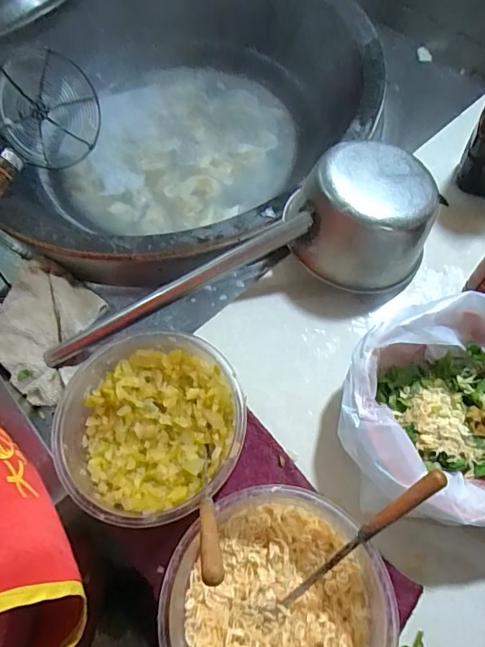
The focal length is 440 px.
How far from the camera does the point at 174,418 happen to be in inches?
15.34

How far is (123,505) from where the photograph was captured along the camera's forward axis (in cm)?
35.4

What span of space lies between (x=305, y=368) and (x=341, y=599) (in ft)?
0.684

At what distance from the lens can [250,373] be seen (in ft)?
1.529

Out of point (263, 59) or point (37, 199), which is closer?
point (37, 199)

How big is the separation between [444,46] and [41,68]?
0.596 meters

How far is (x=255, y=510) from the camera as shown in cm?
35.9

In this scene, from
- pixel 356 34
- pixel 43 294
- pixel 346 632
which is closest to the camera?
pixel 346 632

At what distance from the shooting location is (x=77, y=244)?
545 mm

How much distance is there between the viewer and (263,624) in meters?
0.328

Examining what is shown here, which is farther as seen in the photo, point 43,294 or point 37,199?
point 37,199

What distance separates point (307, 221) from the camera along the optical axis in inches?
17.43

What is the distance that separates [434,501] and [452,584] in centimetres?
9.4

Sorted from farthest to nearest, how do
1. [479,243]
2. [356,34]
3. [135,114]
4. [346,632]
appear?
[135,114], [356,34], [479,243], [346,632]

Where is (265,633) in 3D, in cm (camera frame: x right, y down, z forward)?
(1.8, 23.0, 32.6)

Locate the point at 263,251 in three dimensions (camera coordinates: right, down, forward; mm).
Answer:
(22, -76, 462)

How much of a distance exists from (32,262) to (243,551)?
1.452ft

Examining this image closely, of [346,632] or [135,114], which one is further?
[135,114]

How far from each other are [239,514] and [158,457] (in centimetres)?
8.3

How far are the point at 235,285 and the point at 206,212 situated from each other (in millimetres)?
201

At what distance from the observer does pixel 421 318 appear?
1.256 ft

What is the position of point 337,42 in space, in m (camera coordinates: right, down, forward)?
(0.147, -0.433, 0.668)

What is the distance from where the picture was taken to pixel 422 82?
710mm
